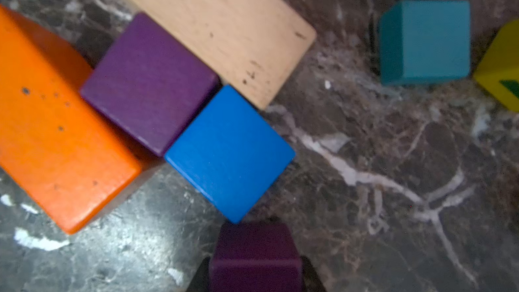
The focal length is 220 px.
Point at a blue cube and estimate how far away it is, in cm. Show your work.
Position in the image: (229, 153)
Edges: (194, 119), (267, 188)
Span in the image = sqrt((267 - 194)^2 + (188 - 119)^2) = 100 px
Actual span: about 3.0 cm
Depth = focal length * actual span / span in the image = 220 * 3.0 / 100 = 6.6 cm
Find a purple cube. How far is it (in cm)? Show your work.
Position in the image: (149, 84)
Edges: (117, 125), (182, 45)
Span in the image = sqrt((182 - 117)^2 + (125 - 45)^2) = 103 px
Actual span: about 3.0 cm
Depth = focal length * actual span / span in the image = 220 * 3.0 / 103 = 6.4 cm
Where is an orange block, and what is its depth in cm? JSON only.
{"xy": [24, 112], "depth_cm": 6.3}
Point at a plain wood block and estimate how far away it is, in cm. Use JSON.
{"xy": [209, 16], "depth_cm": 6.7}
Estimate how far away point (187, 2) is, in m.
0.066
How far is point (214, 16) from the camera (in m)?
0.067
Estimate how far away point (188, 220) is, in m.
0.097
